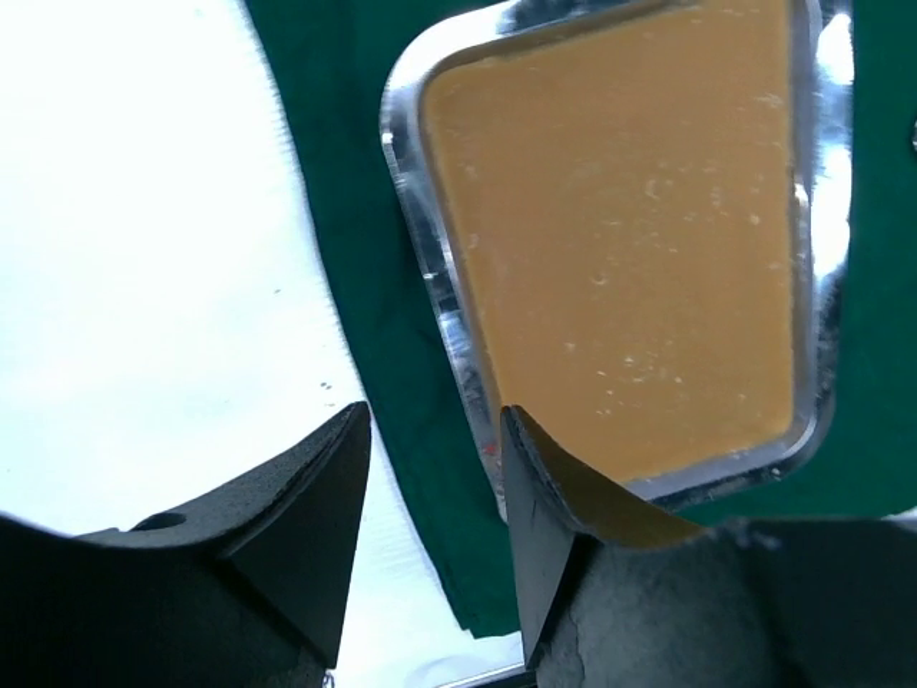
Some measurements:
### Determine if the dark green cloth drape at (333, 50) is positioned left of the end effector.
Yes

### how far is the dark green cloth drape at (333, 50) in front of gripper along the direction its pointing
Approx. 0.141 meters

